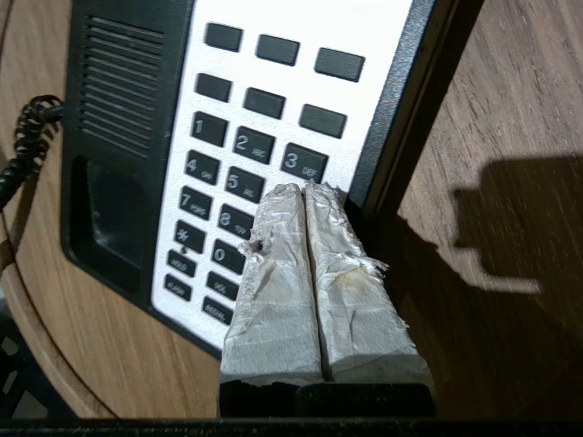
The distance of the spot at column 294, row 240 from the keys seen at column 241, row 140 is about 2.3 in.
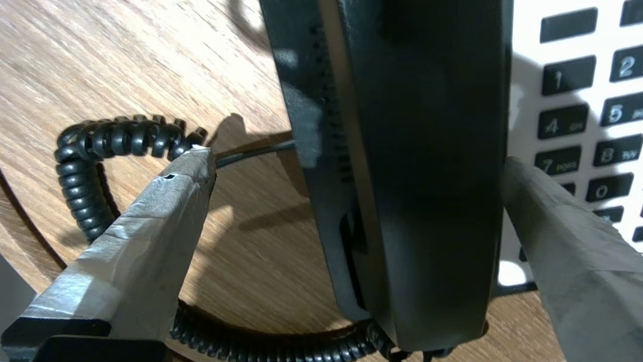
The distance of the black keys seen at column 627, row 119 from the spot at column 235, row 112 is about 5.8 in.
